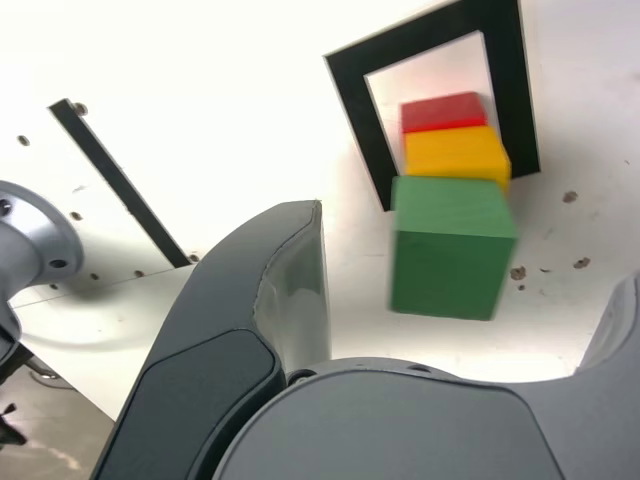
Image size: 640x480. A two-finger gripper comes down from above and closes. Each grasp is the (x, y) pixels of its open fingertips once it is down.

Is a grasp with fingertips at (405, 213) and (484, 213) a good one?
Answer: No

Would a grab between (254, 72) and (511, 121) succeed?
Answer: No

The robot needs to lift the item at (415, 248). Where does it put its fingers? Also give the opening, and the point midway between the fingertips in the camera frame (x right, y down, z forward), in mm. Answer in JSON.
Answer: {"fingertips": [[365, 218], [525, 222]], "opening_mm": 62, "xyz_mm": [51, -8, 158]}

